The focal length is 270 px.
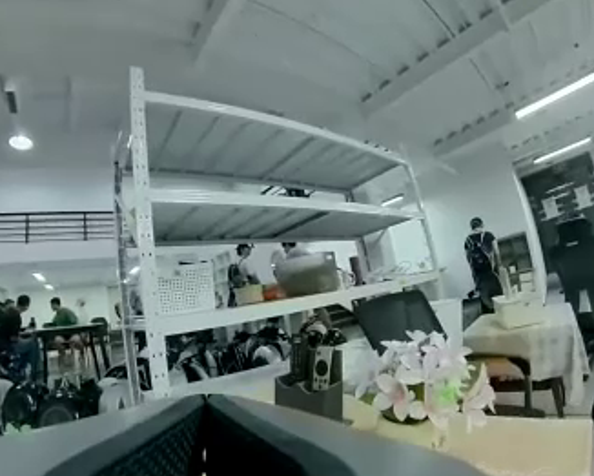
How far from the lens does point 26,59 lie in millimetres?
1121

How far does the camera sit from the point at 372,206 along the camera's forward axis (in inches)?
63.60

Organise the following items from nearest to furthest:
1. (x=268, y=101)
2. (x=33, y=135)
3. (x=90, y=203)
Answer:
(x=268, y=101)
(x=33, y=135)
(x=90, y=203)

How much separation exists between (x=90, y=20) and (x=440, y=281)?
115.52 inches

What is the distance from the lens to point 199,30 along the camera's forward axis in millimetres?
1611

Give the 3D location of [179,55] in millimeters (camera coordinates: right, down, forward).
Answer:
(-785, -1399, 1750)

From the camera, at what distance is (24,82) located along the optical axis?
264.2 centimetres

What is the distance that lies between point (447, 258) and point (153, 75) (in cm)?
520.4

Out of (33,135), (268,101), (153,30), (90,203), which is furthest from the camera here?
(90,203)

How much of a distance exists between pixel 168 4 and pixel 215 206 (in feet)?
4.983

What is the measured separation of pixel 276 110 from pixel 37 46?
7.274 feet

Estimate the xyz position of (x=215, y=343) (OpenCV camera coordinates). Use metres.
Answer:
(-0.652, 0.901, 2.158)

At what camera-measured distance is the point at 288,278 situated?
1740 mm

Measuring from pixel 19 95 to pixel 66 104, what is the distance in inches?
33.78

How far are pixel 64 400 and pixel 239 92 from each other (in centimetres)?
270.7

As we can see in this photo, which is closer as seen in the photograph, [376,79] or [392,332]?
[392,332]

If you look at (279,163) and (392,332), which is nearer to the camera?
(392,332)

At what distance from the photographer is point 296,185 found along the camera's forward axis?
215.2 cm

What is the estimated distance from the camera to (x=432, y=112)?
11.184ft

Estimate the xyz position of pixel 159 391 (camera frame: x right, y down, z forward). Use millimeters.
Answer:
(-365, 439, 639)

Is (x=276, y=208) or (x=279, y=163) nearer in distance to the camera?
(x=276, y=208)

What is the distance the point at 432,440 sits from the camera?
345mm

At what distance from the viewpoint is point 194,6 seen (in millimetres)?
1448
